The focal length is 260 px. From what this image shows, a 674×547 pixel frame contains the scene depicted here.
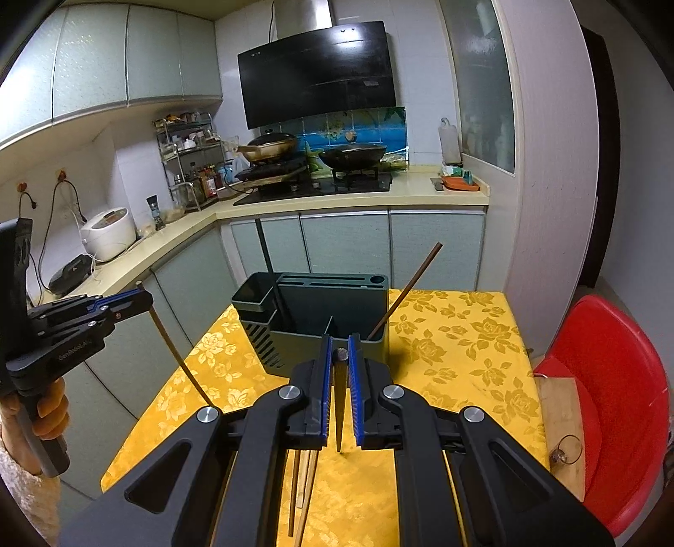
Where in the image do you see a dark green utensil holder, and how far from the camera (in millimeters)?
(320, 312), 363 millimeters

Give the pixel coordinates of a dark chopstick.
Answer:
[339,408]

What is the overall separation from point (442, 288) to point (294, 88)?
125.9 cm

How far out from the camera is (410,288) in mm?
311

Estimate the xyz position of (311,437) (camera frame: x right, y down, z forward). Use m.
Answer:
(-0.007, 0.045, 0.064)

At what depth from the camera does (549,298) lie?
67.5cm

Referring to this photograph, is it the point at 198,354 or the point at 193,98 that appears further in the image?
the point at 193,98

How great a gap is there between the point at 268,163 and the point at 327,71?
59.2cm

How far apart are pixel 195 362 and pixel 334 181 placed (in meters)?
1.045

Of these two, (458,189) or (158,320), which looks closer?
(158,320)

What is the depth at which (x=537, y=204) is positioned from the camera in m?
0.547

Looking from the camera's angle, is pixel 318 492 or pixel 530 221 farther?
pixel 530 221

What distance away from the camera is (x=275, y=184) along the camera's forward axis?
4.297 ft

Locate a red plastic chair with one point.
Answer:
[611,387]

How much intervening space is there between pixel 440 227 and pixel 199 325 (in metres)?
1.108

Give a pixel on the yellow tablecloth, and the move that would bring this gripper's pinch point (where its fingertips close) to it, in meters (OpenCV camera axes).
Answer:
(455, 337), offset (0.219, 0.071, 0.306)

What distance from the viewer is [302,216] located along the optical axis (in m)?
1.044

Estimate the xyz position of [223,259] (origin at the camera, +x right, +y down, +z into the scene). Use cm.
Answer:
(-57.2, -9.9, 122.3)

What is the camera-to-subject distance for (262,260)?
1210 mm

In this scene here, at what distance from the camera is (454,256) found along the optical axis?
979mm

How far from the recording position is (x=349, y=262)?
1.108 metres
